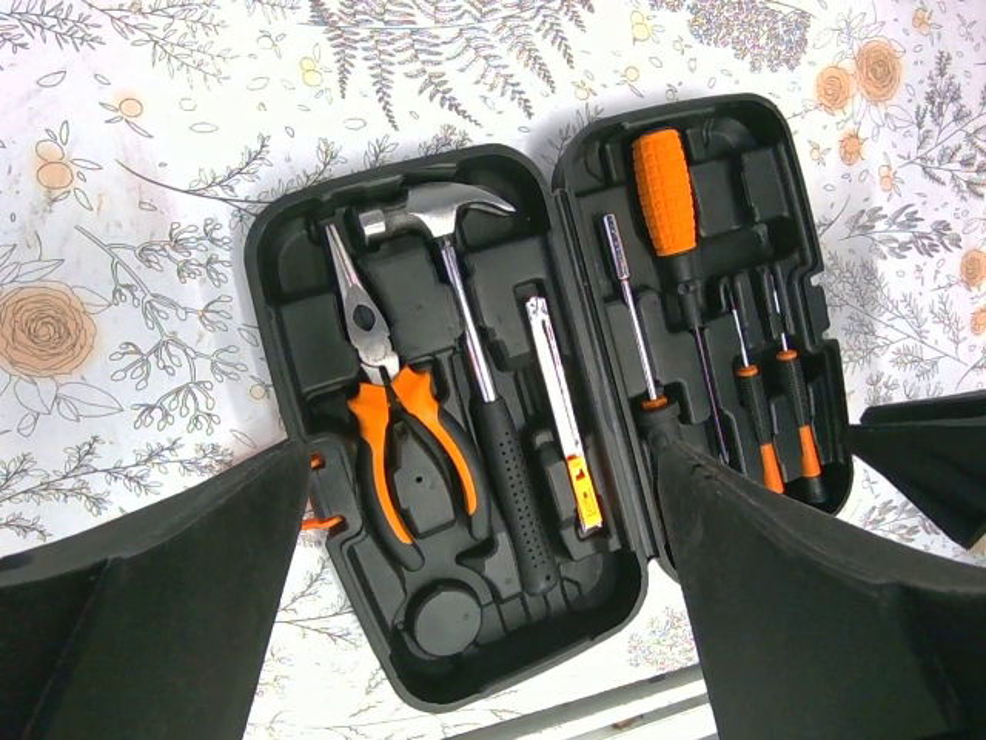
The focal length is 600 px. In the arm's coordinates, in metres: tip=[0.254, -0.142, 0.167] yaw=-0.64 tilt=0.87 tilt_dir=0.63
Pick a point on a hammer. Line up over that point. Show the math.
Hammer: at (429, 208)
Going straight down, the gripper lands at: (391, 404)
Offset right in the picture ~ 0.017 m
Offset up in the picture ~ 0.089 m
Picture right, in the arm's axes = (cos(yaw), sin(yaw)) = (cos(-0.64), sin(-0.64)) = (0.802, -0.597)
Picture up, in the arm's axes = (-sin(yaw), cos(yaw)) = (0.597, 0.802)
Move = offset right * picture right + offset up * picture up = 0.017 * (0.802, -0.597) + 0.089 * (0.597, 0.802) = (0.067, 0.061) m
Goal = tip + move = (0.254, -0.142) + (0.067, 0.061) = (0.321, -0.081) m
Distance to move = sqrt(0.067**2 + 0.061**2) = 0.091 m
Already lined up (within 0.02 m)? 0.091 >= 0.02, so no
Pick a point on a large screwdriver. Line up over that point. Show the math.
Large screwdriver: at (663, 178)
Going straight down, the gripper lands at: (391, 404)
Offset right in the picture ~ 0.137 m
Offset up in the picture ~ 0.112 m
Picture right, in the arm's axes = (cos(yaw), sin(yaw)) = (cos(-0.64), sin(-0.64)) = (0.802, -0.597)
Picture up, in the arm's axes = (-sin(yaw), cos(yaw)) = (0.597, 0.802)
Move = offset right * picture right + offset up * picture up = 0.137 * (0.802, -0.597) + 0.112 * (0.597, 0.802) = (0.177, 0.008) m
Goal = tip + move = (0.254, -0.142) + (0.177, 0.008) = (0.431, -0.134) m
Distance to move = sqrt(0.177**2 + 0.008**2) = 0.177 m
Already lined up (within 0.02 m)? 0.177 >= 0.02, so no
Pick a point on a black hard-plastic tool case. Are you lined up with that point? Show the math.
Black hard-plastic tool case: at (546, 250)
Going straight down, the gripper lands at: (391, 404)
Offset right in the picture ~ 0.074 m
Offset up in the picture ~ 0.073 m
Picture right, in the arm's axes = (cos(yaw), sin(yaw)) = (cos(-0.64), sin(-0.64)) = (0.802, -0.597)
Picture up, in the arm's axes = (-sin(yaw), cos(yaw)) = (0.597, 0.802)
Move = offset right * picture right + offset up * picture up = 0.074 * (0.802, -0.597) + 0.073 * (0.597, 0.802) = (0.103, 0.014) m
Goal = tip + move = (0.254, -0.142) + (0.103, 0.014) = (0.357, -0.128) m
Distance to move = sqrt(0.103**2 + 0.014**2) = 0.104 m
Lined up (within 0.02 m)? 0.104 >= 0.02, so no
